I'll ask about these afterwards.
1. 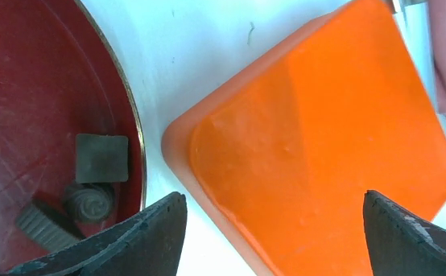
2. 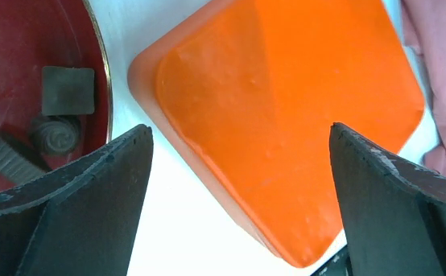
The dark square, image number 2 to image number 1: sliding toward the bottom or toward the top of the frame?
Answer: Toward the bottom.
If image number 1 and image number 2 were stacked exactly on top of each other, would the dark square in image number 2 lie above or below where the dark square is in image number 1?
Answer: Above.
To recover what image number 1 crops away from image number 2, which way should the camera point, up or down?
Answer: Down.
